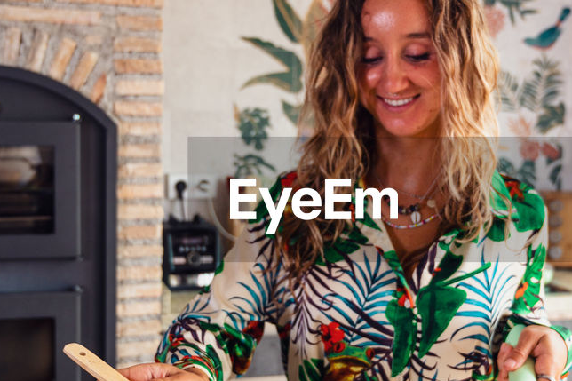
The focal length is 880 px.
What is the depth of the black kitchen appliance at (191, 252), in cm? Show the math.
Edge pixels: (196, 214), (195, 288)
Real size ~ 23.0 cm
Size in pixels = sqrt((196 - 195)**2 + (288 - 214)**2) = 74 px
Depth = focal length * real size / size in pixels = 880 * 23.0 / 74 = 273.5 cm
